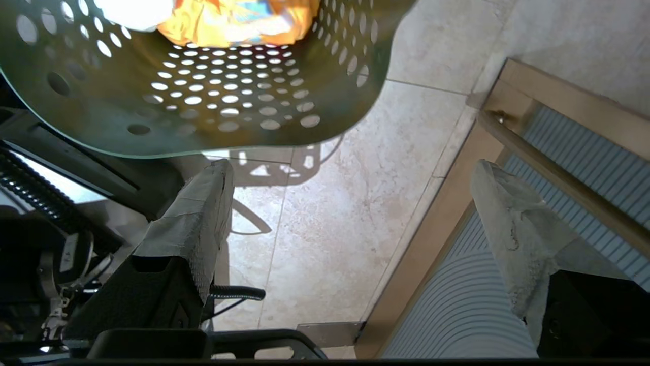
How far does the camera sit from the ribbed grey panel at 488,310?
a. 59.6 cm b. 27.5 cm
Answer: a. 59.6 cm
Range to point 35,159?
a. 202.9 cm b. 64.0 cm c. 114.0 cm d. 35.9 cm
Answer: d. 35.9 cm
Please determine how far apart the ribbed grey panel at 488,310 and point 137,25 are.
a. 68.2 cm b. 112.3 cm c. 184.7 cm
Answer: a. 68.2 cm
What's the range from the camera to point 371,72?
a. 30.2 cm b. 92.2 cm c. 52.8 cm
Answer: a. 30.2 cm
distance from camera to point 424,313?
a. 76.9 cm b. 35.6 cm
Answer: a. 76.9 cm
